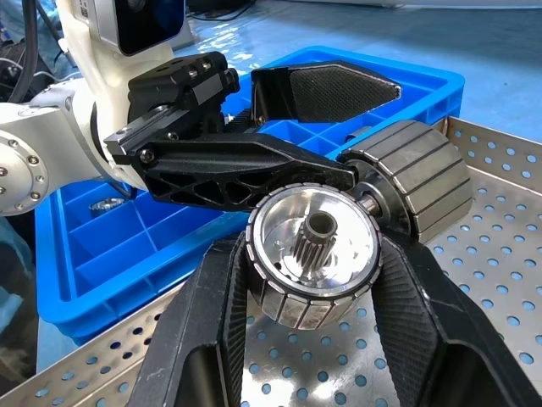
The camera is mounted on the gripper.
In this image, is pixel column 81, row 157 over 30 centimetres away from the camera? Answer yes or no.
No
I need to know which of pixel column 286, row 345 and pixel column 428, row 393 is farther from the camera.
Pixel column 286, row 345
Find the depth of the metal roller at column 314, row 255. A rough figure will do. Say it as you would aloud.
Eight centimetres
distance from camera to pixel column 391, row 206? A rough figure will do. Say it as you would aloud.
Ten centimetres
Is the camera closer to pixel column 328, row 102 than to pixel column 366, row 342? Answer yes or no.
Yes
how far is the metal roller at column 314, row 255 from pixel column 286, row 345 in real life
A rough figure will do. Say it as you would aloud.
Fourteen centimetres
